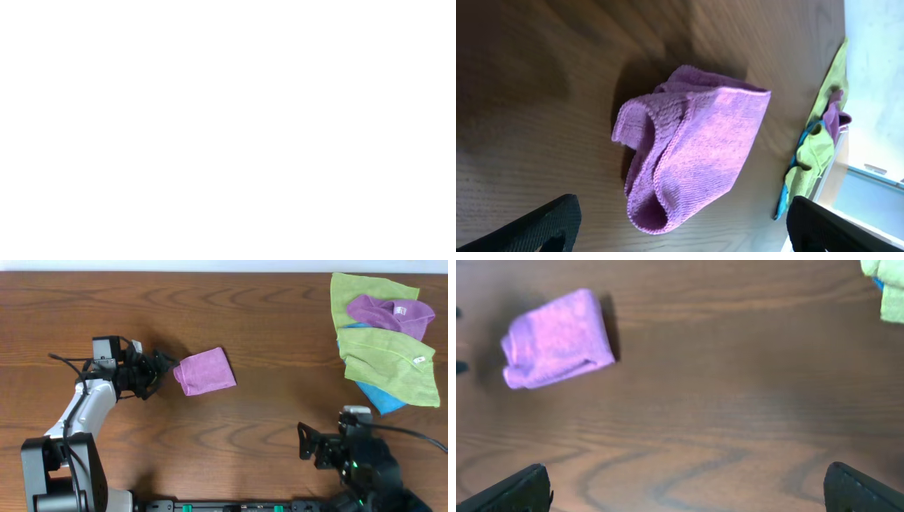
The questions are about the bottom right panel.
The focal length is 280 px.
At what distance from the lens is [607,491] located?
1.067ft

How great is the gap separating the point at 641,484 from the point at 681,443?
0.064 m

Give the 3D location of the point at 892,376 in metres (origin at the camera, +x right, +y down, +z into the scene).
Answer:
(0.217, -0.010, 0.285)

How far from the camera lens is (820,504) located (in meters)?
0.260

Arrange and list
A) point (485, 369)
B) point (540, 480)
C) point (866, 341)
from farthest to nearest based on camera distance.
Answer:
1. point (485, 369)
2. point (866, 341)
3. point (540, 480)

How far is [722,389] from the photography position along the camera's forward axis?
13.14 inches

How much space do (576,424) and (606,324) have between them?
15.8cm

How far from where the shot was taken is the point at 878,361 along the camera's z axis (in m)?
0.294

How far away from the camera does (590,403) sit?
15.02 inches

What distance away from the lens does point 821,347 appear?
1.046 ft

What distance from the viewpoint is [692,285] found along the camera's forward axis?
41.2cm

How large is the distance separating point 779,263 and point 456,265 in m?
0.710

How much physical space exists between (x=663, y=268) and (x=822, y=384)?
11.50 inches

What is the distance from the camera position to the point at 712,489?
0.293m

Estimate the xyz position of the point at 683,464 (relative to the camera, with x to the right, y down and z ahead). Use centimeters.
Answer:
(0.4, 8.6, 31.2)

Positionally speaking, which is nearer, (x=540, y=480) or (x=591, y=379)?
(x=540, y=480)

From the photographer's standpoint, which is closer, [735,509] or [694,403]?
[735,509]

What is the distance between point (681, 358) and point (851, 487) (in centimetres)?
30.0

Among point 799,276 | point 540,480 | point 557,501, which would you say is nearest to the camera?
point 540,480

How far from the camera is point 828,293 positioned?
0.343 metres

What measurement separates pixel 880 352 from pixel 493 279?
0.681 meters

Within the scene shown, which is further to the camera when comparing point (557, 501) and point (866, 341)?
point (557, 501)

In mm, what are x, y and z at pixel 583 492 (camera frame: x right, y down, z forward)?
(-112, 124, 333)
